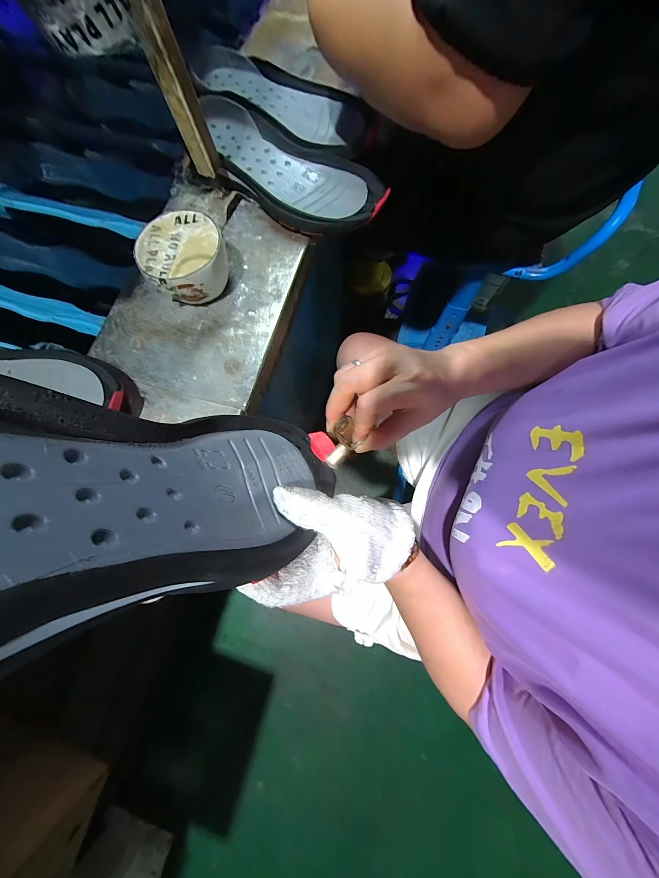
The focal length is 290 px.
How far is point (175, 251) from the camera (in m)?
0.35
